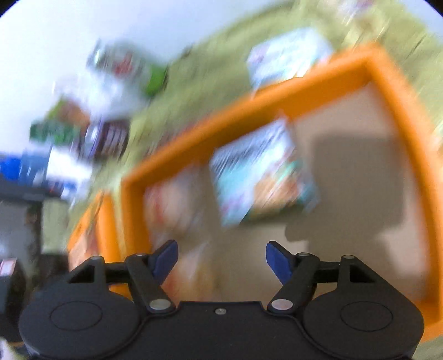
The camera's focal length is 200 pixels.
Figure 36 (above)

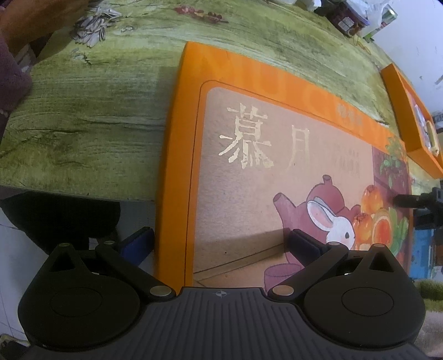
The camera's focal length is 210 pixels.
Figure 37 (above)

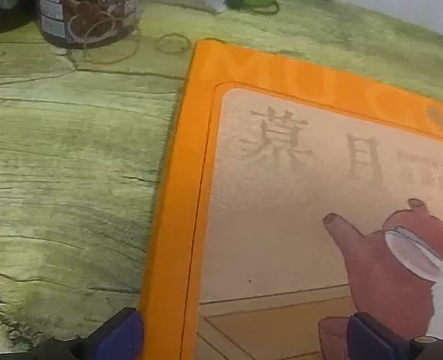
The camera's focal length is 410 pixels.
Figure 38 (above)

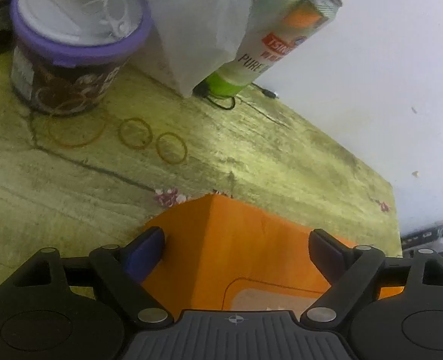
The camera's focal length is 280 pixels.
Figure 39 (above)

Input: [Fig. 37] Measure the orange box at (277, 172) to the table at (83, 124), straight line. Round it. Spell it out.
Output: Six inches
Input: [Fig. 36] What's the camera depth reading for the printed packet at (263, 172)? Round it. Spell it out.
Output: Seven inches
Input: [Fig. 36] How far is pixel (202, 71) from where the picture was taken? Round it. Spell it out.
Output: Twelve inches
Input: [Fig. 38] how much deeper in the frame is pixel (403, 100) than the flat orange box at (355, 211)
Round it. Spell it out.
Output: Two inches
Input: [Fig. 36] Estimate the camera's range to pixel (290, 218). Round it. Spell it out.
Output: Eight inches
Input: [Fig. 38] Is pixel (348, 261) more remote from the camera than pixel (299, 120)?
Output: No
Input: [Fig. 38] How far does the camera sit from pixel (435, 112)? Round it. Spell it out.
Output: Ten inches
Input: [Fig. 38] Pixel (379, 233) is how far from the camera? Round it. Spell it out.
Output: Eight inches
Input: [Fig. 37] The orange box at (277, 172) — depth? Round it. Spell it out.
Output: Six inches
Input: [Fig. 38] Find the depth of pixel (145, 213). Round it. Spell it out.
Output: Ten inches
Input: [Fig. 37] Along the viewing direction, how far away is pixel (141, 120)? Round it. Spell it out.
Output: Six inches
